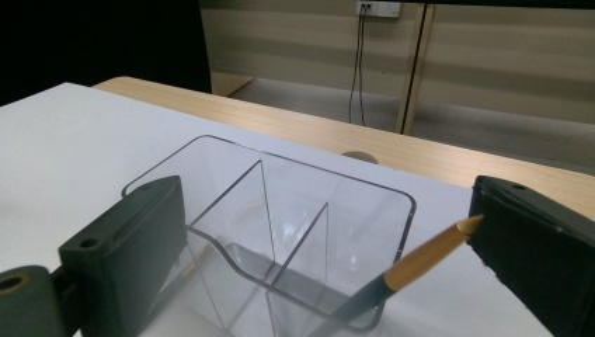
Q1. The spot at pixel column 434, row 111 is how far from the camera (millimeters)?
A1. ~1742 millimeters

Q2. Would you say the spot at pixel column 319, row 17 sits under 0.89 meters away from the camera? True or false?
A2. false

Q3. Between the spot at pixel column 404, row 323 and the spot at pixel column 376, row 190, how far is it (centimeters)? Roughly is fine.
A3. ~10 centimeters

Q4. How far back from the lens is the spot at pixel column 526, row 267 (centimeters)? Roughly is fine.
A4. ~7 centimeters

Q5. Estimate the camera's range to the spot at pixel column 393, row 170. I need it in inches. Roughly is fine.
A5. ~12 inches

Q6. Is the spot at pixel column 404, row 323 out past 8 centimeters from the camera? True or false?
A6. true

